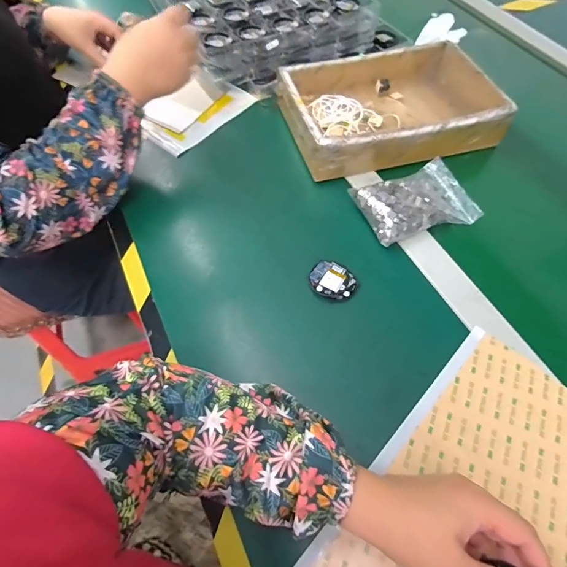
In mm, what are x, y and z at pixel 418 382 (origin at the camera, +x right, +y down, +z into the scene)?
(134, 98, 369)

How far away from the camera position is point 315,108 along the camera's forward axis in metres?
0.537

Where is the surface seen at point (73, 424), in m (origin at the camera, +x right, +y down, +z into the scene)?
(-0.118, 0.080, 0.209)

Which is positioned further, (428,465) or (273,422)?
(428,465)

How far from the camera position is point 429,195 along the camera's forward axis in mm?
453

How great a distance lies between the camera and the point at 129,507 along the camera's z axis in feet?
0.692

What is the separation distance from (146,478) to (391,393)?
24.4 centimetres

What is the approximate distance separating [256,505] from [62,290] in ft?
1.844

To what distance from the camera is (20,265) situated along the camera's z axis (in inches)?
25.31

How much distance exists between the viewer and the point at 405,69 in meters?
0.578

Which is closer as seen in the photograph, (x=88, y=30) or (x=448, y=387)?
(x=448, y=387)

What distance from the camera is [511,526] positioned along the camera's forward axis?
245 millimetres

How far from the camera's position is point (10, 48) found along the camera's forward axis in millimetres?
511

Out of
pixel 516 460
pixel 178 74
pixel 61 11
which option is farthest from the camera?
pixel 61 11

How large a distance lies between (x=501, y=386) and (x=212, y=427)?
27.4 cm

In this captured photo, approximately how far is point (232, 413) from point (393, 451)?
15.3cm

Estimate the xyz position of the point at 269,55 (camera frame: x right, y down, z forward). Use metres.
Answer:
(-0.023, -0.359, 0.585)

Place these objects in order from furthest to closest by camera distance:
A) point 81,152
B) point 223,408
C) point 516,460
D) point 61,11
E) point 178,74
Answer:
point 61,11
point 178,74
point 81,152
point 516,460
point 223,408

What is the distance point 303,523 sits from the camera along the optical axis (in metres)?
0.257

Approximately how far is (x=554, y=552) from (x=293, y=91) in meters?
0.553

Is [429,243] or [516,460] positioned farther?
[429,243]

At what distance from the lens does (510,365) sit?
1.202 feet

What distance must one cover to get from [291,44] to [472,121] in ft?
1.025
